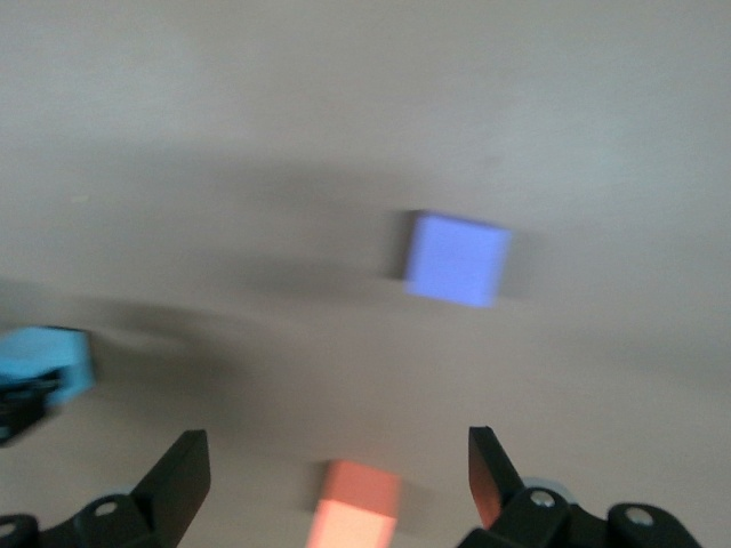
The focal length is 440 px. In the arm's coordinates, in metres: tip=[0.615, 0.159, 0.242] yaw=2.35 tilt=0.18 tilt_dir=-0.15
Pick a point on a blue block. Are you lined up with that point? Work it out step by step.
Blue block: pixel (458, 256)
Spot straight below the gripper: (393, 281)
Error right in the picture ~ 0.054 m
Error up in the picture ~ 0.034 m
Picture right, in the arm's axes = (cos(yaw), sin(yaw)) = (cos(2.35), sin(2.35)) = (-0.703, 0.711)
Picture up, in the arm's axes = (-sin(yaw), cos(yaw)) = (-0.711, -0.703)
Move = error right * picture right + error up * picture up = 0.054 * (-0.703, 0.711) + 0.034 * (-0.711, -0.703) = (-0.062, 0.014) m
Target = tip + move = (0.615, 0.159) + (-0.062, 0.014) = (0.553, 0.173) m
Length of the move = sqrt((-0.062)**2 + 0.014**2) = 0.064 m
Lined up (within 0.02 m)? 0.064 >= 0.02, so no
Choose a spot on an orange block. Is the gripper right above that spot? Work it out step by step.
Orange block: pixel (359, 501)
Spot straight below the gripper: (393, 281)
Error right in the picture ~ -0.028 m
Error up in the picture ~ -0.200 m
Picture right, in the arm's axes = (cos(yaw), sin(yaw)) = (cos(2.35), sin(2.35)) = (-0.703, 0.711)
Picture up, in the arm's axes = (-sin(yaw), cos(yaw)) = (-0.711, -0.703)
Move = error right * picture right + error up * picture up = -0.028 * (-0.703, 0.711) + (-0.200) * (-0.711, -0.703) = (0.162, 0.121) m
Target = tip + move = (0.615, 0.159) + (0.162, 0.121) = (0.777, 0.280) m
Length of the move = sqrt(0.162**2 + 0.121**2) = 0.202 m
Lined up (within 0.02 m)? 0.202 >= 0.02, so no
